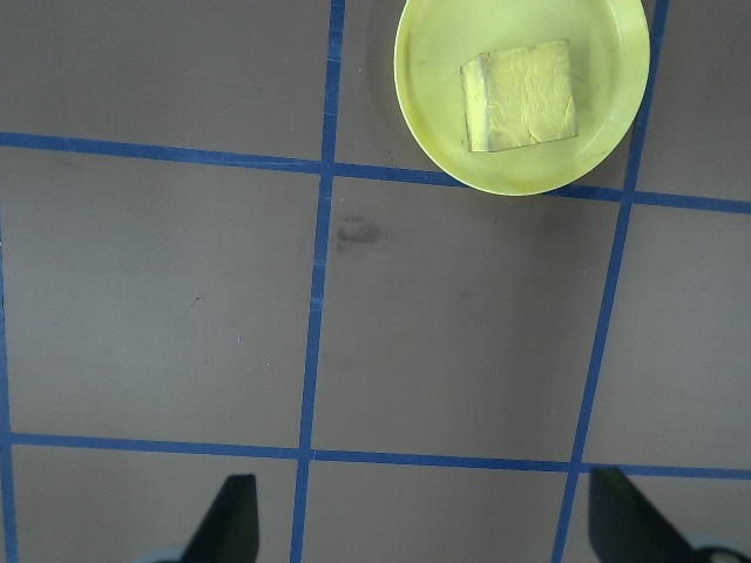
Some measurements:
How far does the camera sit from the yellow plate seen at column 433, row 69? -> It's about 39.4 cm away.
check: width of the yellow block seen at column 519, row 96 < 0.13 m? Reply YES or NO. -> YES.
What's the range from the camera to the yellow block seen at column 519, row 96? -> I'd say 34.6 cm.
